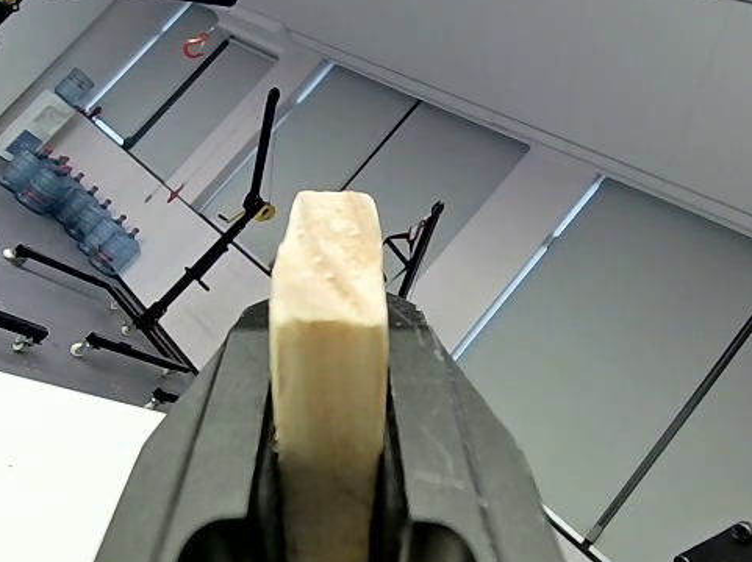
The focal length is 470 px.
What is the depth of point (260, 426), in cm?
6.0
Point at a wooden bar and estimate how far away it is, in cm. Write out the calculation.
Pixel: (329, 308)
Edge pixels: (271, 392), (385, 392)
Size in pixels = 385 − 271 = 114 px
Real size ≈ 1.4 cm
Distance from the camera = focal length × real size / size in pixels = 470 × 1.4 / 114 = 5.8 cm
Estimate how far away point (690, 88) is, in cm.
194.6
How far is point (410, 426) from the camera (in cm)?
6.0
